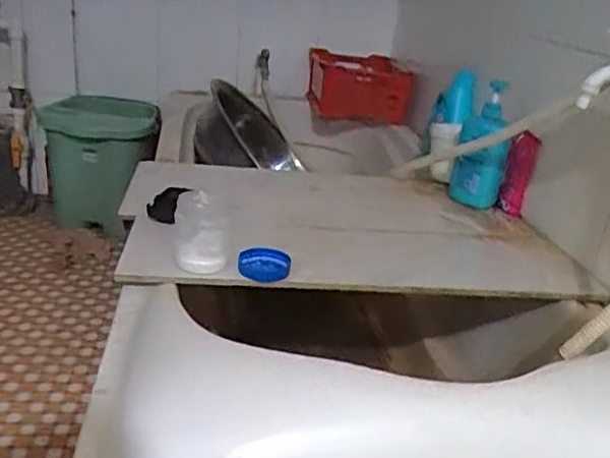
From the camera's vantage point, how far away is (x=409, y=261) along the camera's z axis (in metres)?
0.929

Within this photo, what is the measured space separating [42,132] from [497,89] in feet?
4.355

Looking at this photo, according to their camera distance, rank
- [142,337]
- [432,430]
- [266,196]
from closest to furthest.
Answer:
[432,430]
[142,337]
[266,196]

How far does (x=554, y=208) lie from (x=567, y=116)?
0.155 m

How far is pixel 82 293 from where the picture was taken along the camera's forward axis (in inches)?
61.65

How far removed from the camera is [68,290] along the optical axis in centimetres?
156.3

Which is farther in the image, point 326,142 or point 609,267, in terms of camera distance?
point 326,142

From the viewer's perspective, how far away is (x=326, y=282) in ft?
2.703

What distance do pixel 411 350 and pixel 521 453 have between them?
64.2cm

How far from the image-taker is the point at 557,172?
999 millimetres

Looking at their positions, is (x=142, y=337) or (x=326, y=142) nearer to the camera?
(x=142, y=337)

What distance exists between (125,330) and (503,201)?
703 mm

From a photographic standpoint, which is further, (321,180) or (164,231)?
(321,180)

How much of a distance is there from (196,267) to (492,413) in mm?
422

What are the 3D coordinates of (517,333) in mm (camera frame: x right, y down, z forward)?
(331, 162, 962)

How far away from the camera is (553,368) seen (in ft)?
1.999

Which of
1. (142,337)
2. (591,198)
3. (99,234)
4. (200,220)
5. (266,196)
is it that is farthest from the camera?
(99,234)

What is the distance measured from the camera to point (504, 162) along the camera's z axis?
1.080m

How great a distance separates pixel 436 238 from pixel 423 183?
8.48 inches

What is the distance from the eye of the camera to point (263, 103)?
82.26 inches

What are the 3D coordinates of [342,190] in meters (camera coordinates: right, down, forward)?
(0.068, -0.070, 1.142)

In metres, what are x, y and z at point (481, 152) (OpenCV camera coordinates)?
(0.310, -0.135, 1.087)

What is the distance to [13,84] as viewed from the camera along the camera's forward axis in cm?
162.5
